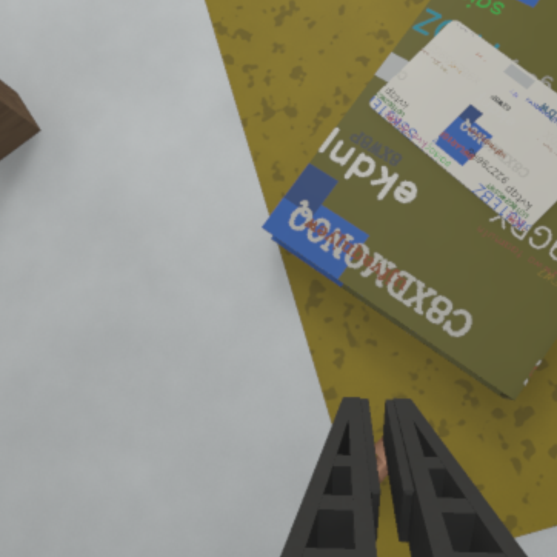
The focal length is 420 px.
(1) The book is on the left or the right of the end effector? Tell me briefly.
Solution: Pretty sure it's right.
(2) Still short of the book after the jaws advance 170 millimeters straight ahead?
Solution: No
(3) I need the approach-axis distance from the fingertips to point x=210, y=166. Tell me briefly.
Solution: Close to 135 millimeters.
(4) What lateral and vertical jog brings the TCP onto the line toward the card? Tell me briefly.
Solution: Jog 55 millimeters right and 67 millimeters up.
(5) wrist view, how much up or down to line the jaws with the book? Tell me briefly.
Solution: Roughly 27 millimeters up.
